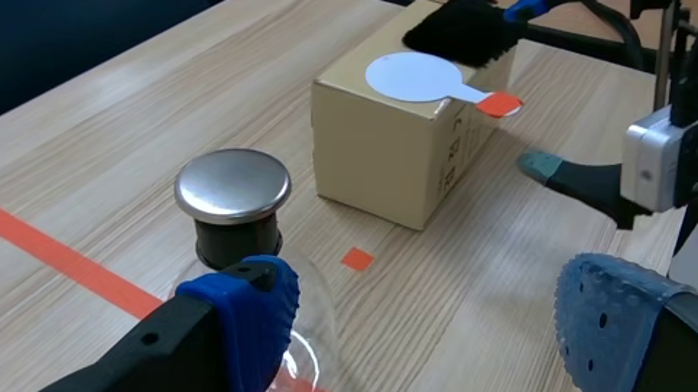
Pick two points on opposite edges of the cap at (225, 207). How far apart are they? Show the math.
Real size ≈ 4.2 cm
Edge pixels: (191, 217), (290, 190)
Size in pixels = sqrt((290 - 191)^2 + (217 - 190)^2) = 103 px
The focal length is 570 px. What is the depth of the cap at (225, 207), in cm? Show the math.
Distance from the camera = focal length * real size / size in pixels = 570 * 4.2 / 103 = 23.2 cm
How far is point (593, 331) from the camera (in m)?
0.120
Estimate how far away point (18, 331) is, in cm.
36.5
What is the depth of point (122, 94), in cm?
56.4
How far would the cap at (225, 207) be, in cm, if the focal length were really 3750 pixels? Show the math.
Distance from the camera = focal length * real size / size in pixels = 3750 * 4.2 / 103 = 152.9 cm
